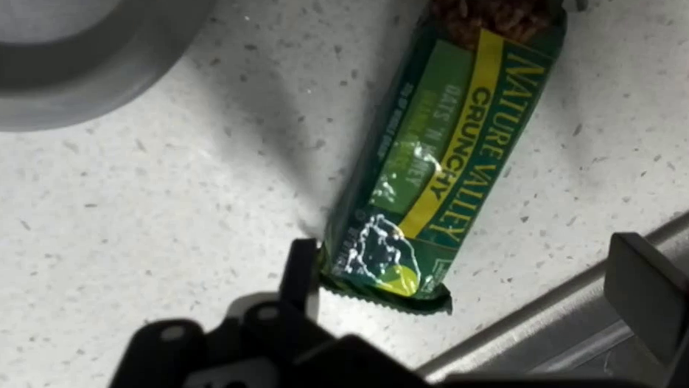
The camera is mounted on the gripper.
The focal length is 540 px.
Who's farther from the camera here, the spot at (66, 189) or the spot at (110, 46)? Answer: The spot at (66, 189).
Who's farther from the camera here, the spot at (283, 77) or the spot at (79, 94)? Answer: The spot at (283, 77).
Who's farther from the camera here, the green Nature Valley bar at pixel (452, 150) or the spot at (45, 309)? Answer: The spot at (45, 309).
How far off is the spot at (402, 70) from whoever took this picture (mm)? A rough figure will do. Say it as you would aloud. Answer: One hundred fifty-four millimetres.
